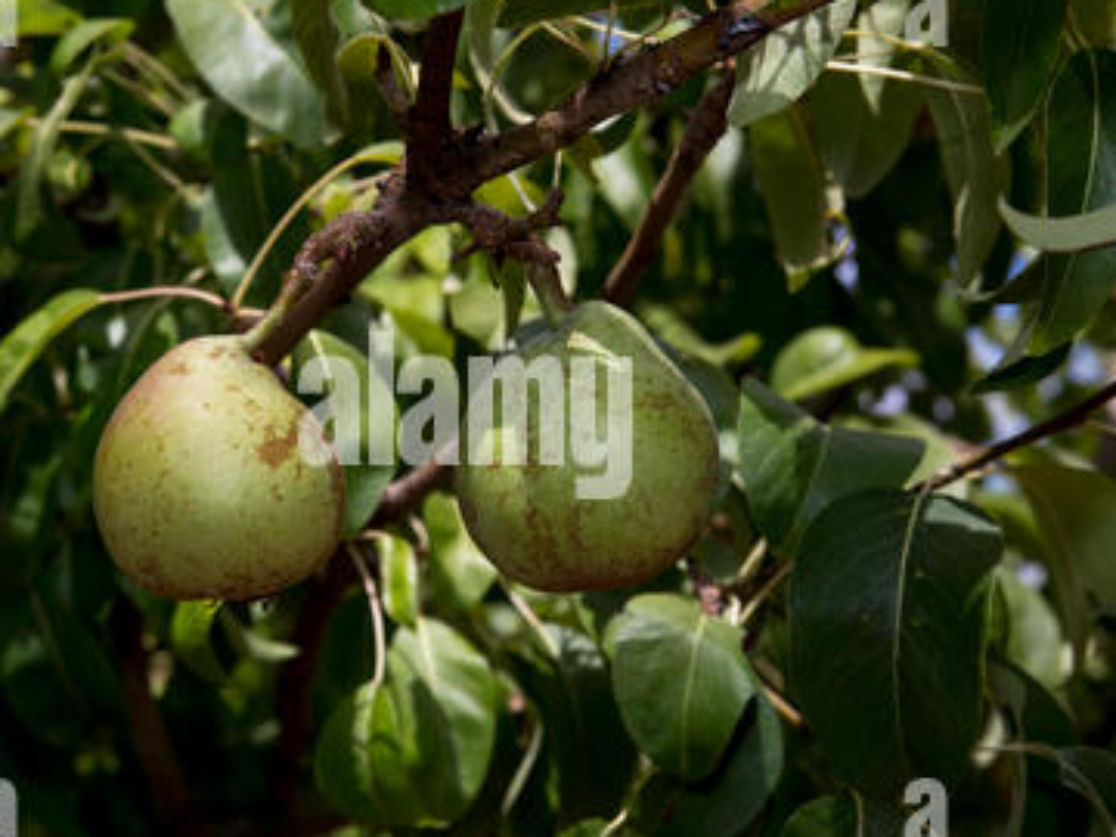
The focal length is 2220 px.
Question: farther from camera: the green leaf at [891, 633] or the green pear at [550, 491]? Use a full sentence.
Answer: Of the pair the green leaf at [891, 633] and the green pear at [550, 491], the one farther out is the green leaf.

Question: From this vantage point, how far off is the tree branch at [671, 190]? Use a full sentence.
Answer: From the lens, the tree branch at [671, 190] is about 61.2 centimetres away.

Question: How far off is the green pear at [550, 491] from the green leaf at [891, 633]? Use a full sentence.
Answer: The green leaf at [891, 633] and the green pear at [550, 491] are 15.0 centimetres apart.

Question: Is the spot at [637, 544] located more distant from the camera compared to the spot at [420, 705]?
Answer: no

Question: In this picture, how far from the camera is the spot at [348, 230]? Use a full sentence.
Answer: The photo places the spot at [348, 230] at a depth of 47.5 centimetres.

Question: Tell me how far it is between the spot at [348, 230] and the tree branch at [671, 190]. Use a full sentence.
Answer: The spot at [348, 230] and the tree branch at [671, 190] are 16.1 centimetres apart.

Question: How much distance separates the camera from the spot at [959, 103]? Use a full sentence.
Answer: The spot at [959, 103] appears at a camera distance of 58.8 centimetres.

